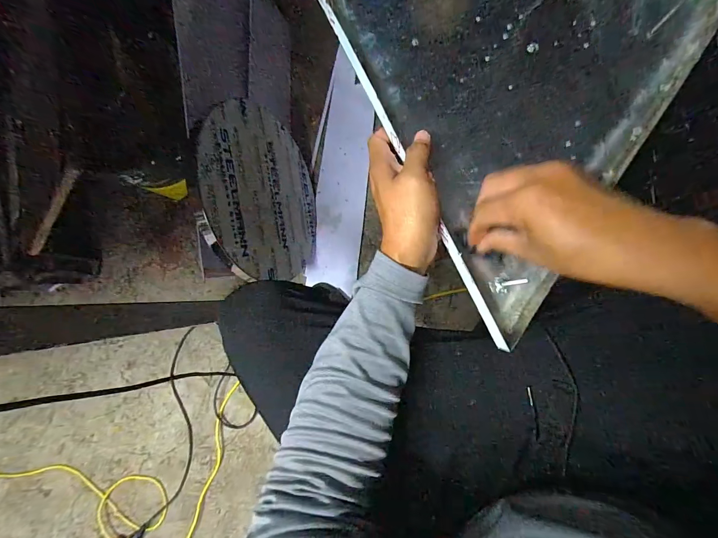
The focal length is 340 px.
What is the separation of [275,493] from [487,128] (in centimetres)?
38.9

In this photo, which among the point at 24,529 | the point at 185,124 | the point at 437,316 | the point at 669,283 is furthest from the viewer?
the point at 24,529

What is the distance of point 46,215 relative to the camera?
0.607m

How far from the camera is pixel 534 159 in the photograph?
0.336 meters

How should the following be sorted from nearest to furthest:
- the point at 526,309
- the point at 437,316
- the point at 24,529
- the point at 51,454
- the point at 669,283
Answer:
the point at 669,283 < the point at 526,309 < the point at 437,316 < the point at 24,529 < the point at 51,454

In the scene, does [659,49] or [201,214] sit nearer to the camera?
[659,49]

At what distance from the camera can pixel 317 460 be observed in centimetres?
28.6

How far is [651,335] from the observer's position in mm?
331

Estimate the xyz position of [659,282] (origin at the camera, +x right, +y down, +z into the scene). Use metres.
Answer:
(0.194, 0.009, 0.218)

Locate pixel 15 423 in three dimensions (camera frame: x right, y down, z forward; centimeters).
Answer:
(-90.5, 40.8, 89.5)

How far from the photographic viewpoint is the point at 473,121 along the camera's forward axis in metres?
0.348

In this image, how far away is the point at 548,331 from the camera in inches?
14.64

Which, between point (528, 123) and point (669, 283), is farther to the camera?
point (528, 123)

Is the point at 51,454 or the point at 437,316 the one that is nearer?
the point at 437,316

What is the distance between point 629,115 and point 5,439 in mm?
1472

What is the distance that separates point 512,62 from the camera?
348 mm

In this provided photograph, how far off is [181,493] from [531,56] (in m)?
1.216

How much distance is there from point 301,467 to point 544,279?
0.908 ft

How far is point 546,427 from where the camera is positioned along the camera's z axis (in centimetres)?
35.9

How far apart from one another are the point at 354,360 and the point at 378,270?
8.4cm

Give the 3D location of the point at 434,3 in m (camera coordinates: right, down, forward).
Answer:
(0.080, -0.283, 0.361)

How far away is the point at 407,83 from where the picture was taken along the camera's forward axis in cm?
35.6

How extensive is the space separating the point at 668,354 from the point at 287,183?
0.752 metres
